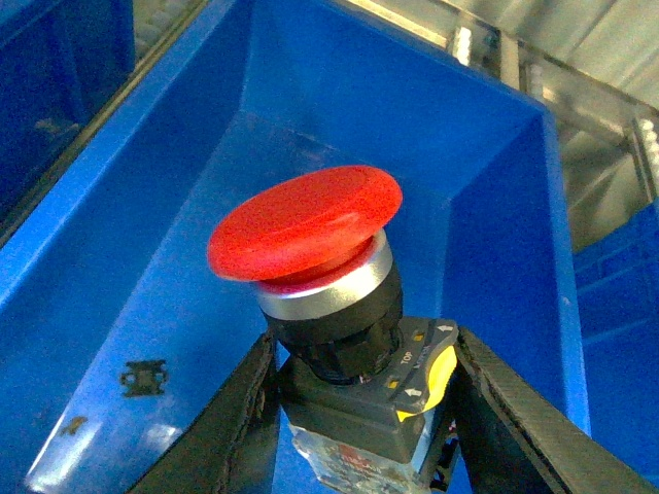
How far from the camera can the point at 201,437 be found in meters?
0.066

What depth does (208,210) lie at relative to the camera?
0.452m

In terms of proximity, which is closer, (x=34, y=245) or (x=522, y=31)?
(x=34, y=245)

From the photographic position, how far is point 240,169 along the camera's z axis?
1.626ft

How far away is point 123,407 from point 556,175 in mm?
451

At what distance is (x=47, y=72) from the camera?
1.203 ft

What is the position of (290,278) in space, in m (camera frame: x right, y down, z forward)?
(-0.007, 0.005, 0.073)

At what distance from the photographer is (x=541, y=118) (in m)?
0.457

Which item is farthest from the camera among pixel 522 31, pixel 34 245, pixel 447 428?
pixel 522 31

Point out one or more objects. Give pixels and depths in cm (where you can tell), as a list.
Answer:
- red button (310,221): 6.8 cm
- small black scrap (142,376): 33.8 cm
- empty box (134,257)

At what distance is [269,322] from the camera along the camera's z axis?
82 millimetres

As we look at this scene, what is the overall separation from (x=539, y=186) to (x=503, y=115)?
0.113 meters

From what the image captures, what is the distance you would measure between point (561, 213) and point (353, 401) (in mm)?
379

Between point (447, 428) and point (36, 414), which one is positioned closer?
point (447, 428)

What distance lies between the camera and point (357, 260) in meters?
0.073

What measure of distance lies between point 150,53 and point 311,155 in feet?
0.935

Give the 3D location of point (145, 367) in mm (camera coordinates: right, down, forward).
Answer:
(-155, 97, 342)

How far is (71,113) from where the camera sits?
431 mm
